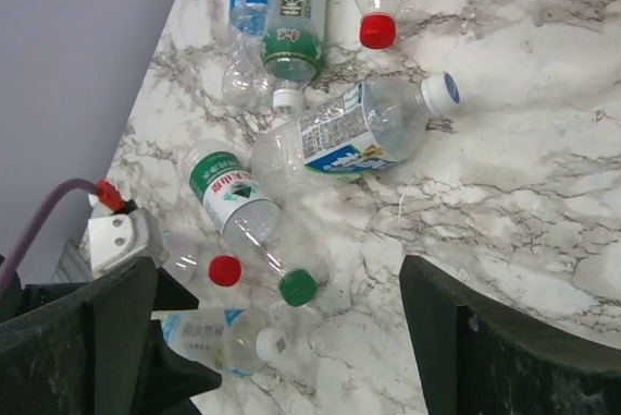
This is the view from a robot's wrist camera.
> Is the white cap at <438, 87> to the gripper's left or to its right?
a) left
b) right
b
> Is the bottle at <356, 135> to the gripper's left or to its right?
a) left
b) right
b
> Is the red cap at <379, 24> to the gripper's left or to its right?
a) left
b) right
b
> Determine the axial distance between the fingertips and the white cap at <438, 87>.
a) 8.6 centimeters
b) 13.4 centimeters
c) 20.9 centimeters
c
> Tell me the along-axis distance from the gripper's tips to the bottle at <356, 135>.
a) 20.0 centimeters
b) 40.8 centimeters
a
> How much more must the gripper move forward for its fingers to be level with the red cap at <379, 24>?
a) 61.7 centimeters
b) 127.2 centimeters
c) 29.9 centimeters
c
